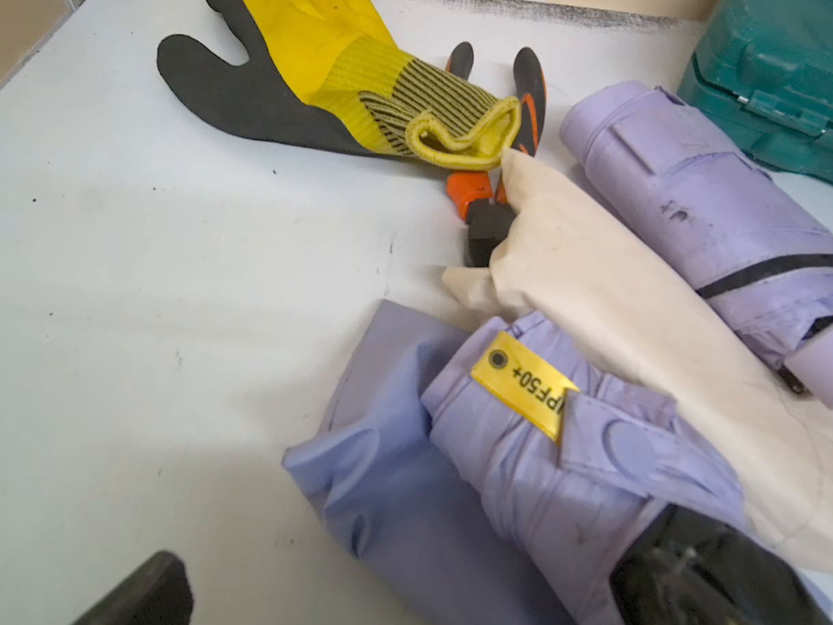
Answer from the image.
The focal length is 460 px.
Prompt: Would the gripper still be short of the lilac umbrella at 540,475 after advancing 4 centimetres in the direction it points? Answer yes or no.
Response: No.

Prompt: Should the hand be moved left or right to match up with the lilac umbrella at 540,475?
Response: Right.

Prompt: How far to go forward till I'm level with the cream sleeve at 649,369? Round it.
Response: Around 6 centimetres.

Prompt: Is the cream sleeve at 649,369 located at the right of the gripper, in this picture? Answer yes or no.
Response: Yes.

